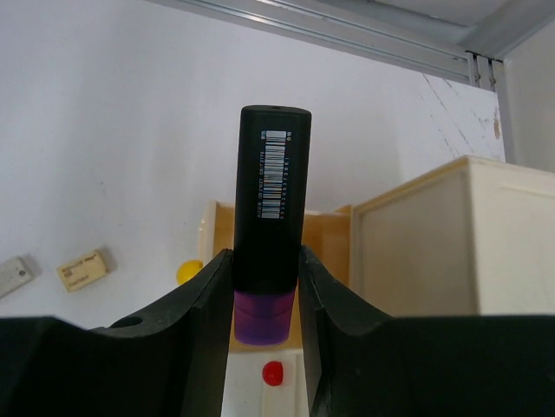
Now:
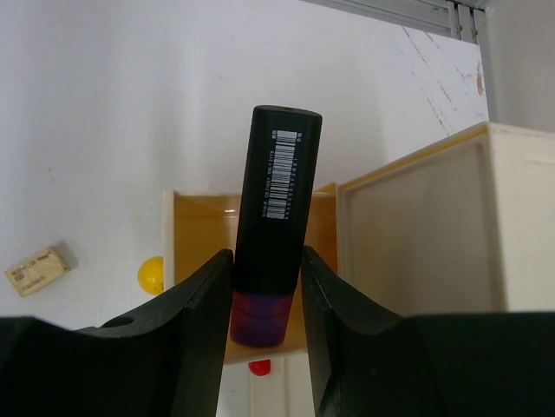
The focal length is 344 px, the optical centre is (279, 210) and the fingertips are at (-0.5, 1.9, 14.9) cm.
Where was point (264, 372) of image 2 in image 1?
[277, 380]
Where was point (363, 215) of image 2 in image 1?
[373, 234]
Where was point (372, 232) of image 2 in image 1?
[379, 247]
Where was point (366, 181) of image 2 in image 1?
[375, 203]
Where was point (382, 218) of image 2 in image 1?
[388, 234]
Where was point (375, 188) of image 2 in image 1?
[382, 210]
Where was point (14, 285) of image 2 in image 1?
[63, 281]
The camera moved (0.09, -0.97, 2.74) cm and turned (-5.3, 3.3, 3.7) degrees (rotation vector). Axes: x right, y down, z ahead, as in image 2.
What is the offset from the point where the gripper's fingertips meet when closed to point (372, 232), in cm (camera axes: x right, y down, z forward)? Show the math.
In image 1: (379, 247)
Lens distortion: small
Without the rotation = (379, 247) rotated by (5.3, -3.3, -3.7) degrees = (359, 209)
Disparity in y = 209 − 232 = -23 px
Pixels from centre = 209 − 210 = -1 px
Depth = (focal length × move down − pixels from centre × move ahead) ÷ disparity = (344 × (-0.97) − (-1) × 2.74) ÷ (-23) = (-333.68 − (-2.74)) ÷ (-23) = -330.94 ÷ (-23) = 14.4 cm
Right of the camera = (x − centre x) × depth ÷ focal length = (372 − 279) × 14.4 ÷ 344 = 3.9 cm
Down from the camera = (y − centre y) × depth ÷ focal length = (232 − 210) × 14.4 ÷ 344 = 0.9 cm
Offset = (right, down, depth) − fingertips = (3.9, 0.9, 14.4) − (-0.5, 1.9, 14.9) = (4.4, -1.0, -0.5) cm
If I closed now, would that point be between the fingertips? maybe
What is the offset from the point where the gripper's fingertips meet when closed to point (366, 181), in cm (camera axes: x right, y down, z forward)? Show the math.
In image 1: (375, 203)
Lens distortion: small
Without the rotation = (375, 203) rotated by (5.3, -3.3, -3.7) degrees = (353, 166)
Disparity in y = 166 − 181 = -15 px
Pixels from centre = 166 − 210 = -44 px
Depth = (focal length × move down − pixels from centre × move ahead) ÷ disparity = (344 × (-0.97) − (-44) × 2.74) ÷ (-15) = (-333.68 − (-120.56)) ÷ (-15) = -213.12 ÷ (-15) = 14.2 cm
Right of the camera = (x − centre x) × depth ÷ focal length = (366 − 279) × 14.2 ÷ 344 = 3.6 cm
Down from the camera = (y − centre y) × depth ÷ focal length = (181 − 210) × 14.2 ÷ 344 = -1.2 cm
Offset = (right, down, depth) − fingertips = (3.6, -1.2, 14.2) − (-0.5, 1.9, 14.9) = (4.1, -3.1, -0.7) cm
If I closed now, would that point be between the fingertips? no
